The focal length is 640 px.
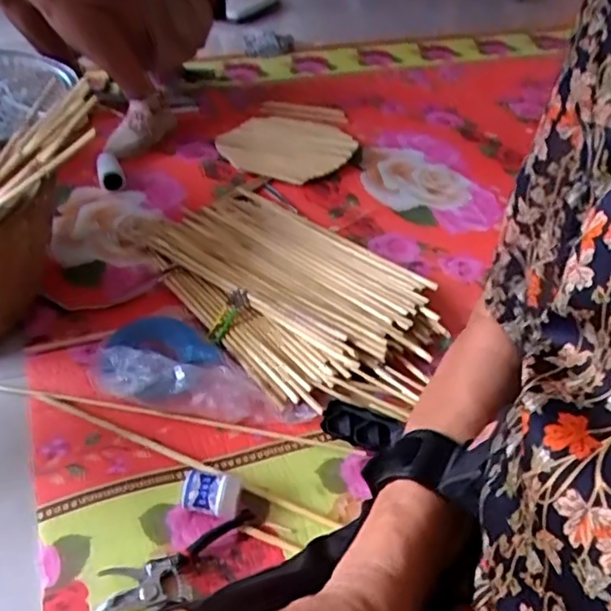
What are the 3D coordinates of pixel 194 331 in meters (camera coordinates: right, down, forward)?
(-0.171, 0.039, 0.978)

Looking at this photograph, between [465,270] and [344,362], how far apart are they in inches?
15.44

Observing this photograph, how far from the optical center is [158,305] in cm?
102.6

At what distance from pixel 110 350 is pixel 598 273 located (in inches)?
29.32

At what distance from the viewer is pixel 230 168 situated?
142.3 centimetres

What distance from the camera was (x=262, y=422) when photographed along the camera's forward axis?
34.49 inches

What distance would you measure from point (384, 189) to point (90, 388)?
2.704 feet

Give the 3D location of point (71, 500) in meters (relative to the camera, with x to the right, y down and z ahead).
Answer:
(-0.284, 0.236, 0.770)

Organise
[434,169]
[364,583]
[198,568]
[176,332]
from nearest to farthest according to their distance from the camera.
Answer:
[364,583] → [198,568] → [176,332] → [434,169]

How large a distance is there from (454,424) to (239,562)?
0.464 m

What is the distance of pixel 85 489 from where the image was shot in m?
0.780

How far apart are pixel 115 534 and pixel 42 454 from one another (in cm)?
15.5

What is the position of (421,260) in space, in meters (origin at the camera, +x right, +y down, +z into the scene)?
(0.224, -0.087, 1.231)

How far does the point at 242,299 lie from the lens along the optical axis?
102.5cm

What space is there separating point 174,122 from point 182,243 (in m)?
0.466

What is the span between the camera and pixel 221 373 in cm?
90.3

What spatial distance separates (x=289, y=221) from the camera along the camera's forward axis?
124.9 cm

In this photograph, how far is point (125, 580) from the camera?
694mm

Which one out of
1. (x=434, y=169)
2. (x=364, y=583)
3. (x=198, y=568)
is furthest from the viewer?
(x=434, y=169)

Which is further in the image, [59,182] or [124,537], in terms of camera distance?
[59,182]

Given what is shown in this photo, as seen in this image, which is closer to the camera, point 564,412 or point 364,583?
point 564,412

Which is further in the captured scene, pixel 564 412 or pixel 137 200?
pixel 137 200

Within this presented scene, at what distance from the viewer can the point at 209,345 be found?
95.9 cm
